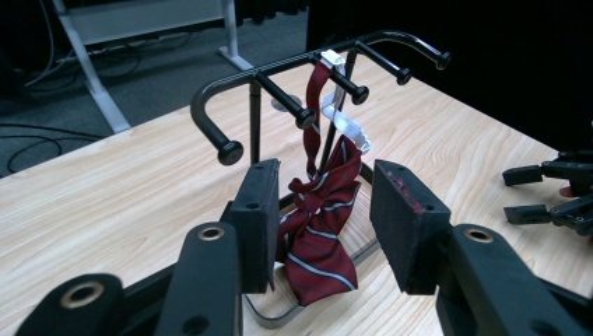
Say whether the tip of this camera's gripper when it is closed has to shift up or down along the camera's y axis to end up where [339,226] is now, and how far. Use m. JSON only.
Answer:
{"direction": "down", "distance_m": 0.048}

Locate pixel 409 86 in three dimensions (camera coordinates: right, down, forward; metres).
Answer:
(0.204, -0.150, 0.551)

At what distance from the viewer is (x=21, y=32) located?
4.759ft

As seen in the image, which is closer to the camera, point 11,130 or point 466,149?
point 466,149

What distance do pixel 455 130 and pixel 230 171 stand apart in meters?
0.350

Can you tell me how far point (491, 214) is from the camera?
365 millimetres

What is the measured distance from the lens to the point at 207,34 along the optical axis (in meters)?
2.022

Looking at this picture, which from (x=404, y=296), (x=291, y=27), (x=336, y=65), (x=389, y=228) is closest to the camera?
(x=389, y=228)

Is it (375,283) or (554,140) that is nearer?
(375,283)

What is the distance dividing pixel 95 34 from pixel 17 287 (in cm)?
145.9

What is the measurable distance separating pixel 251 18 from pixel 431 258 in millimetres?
2444

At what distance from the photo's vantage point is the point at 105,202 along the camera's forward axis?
0.336 metres

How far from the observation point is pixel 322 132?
444 mm

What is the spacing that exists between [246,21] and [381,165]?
7.897 feet

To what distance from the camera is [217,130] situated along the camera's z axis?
0.491ft

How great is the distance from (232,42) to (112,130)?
80.5 centimetres

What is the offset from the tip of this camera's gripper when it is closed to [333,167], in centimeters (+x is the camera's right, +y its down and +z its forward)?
(2.1, -0.8, 14.2)

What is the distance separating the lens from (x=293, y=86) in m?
0.523

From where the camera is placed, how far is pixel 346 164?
24.7 cm

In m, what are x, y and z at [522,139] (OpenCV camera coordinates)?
(0.353, -0.045, 0.471)

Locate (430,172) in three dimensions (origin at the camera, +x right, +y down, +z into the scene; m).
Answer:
(0.179, 0.006, 0.406)

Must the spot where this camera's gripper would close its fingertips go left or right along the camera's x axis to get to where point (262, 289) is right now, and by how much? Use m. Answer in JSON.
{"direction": "left", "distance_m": 0.019}

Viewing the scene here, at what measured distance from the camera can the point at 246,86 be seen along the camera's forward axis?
20.17 inches

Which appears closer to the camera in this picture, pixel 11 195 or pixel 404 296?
pixel 404 296

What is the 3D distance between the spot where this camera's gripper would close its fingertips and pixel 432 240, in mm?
47

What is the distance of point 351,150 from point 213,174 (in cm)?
19.1

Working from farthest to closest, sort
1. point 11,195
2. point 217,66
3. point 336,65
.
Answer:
point 217,66 > point 11,195 > point 336,65
